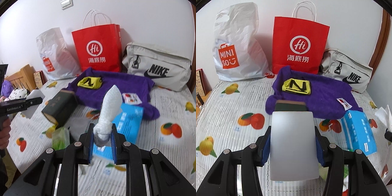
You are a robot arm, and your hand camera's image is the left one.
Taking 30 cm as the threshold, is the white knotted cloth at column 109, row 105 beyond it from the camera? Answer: No.
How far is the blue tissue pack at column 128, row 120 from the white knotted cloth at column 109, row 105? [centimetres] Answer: 11.8 cm.
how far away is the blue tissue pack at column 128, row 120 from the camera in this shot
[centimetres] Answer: 20.1 cm.
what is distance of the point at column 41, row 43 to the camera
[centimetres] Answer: 37.5 cm.
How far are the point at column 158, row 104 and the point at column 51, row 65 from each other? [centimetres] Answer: 55.9 cm.
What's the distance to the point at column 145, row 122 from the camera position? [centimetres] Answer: 24.9 cm.
